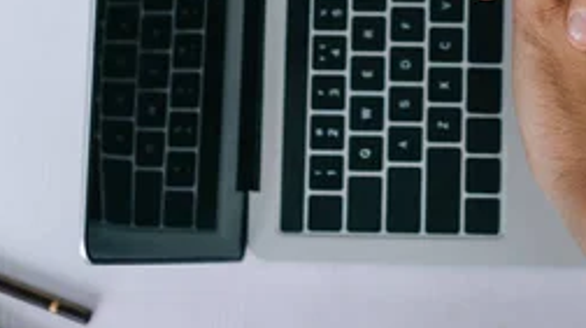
**Question:** Check the length of the keyboard key located at (442, 191). No need to be exact. Reply in plain English.
**Answer:** Around 4 centimeters long.

